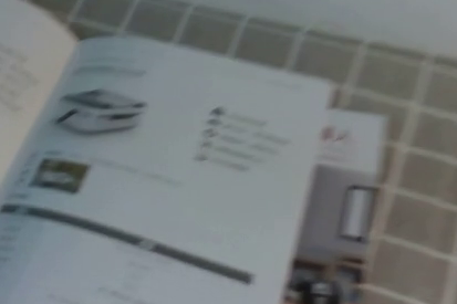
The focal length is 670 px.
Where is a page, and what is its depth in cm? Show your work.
Position in the image: (126, 266)
Edges: (4, 198), (285, 273)
Apparent size = √((285 − 4)² + (273 − 198)²) = 291 px
Real size ≈ 19.2 cm
Distance = focal length × real size ÷ apparent size = 670 × 19.2 ÷ 291 = 44.2 cm
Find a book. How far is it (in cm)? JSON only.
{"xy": [58, 215], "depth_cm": 44.1}
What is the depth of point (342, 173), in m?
0.46
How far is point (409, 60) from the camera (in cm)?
51.4
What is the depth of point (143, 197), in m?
0.44
